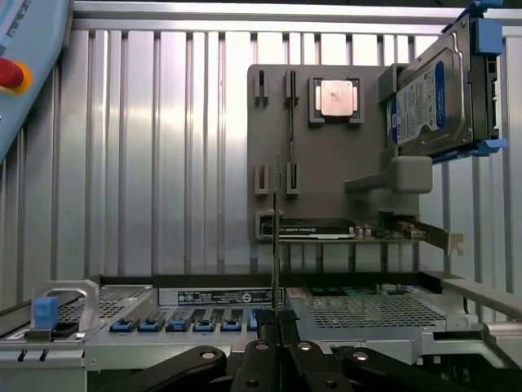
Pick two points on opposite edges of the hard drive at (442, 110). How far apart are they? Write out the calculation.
Real span ≈ 10.6 cm
Opposite edges: (441, 156), (445, 31)
Span in pixels = √((445 - 441)² + (156 - 31)²) = 125 px
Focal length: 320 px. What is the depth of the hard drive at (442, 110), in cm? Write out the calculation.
Distance from the camera = focal length × real span / span in pixels = 320 × 10.6 / 125 = 27.1 cm
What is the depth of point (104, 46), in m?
0.389
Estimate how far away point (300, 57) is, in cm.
39.9
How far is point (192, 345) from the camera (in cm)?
21.5
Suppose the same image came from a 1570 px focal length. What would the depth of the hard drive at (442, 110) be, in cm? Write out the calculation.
Distance from the camera = focal length × real span / span in pixels = 1570 × 10.6 / 125 = 133.1 cm
